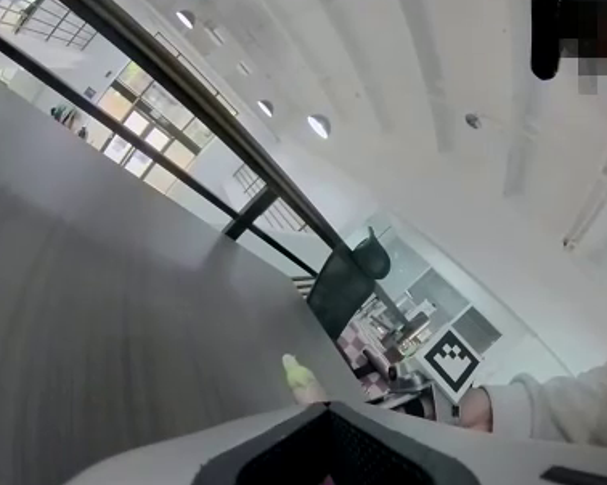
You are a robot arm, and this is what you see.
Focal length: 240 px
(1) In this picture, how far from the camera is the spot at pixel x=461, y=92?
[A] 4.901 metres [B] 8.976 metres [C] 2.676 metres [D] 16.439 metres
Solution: C
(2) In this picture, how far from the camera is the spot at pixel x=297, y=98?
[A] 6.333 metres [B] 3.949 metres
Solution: A
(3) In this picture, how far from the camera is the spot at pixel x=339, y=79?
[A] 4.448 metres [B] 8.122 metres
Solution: A
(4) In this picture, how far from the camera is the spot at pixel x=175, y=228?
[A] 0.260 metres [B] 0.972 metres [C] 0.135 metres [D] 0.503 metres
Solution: D
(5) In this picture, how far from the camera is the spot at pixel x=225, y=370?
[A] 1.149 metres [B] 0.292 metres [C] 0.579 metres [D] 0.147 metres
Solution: B
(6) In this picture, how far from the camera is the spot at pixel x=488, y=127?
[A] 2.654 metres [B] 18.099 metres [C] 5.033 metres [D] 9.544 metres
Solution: A
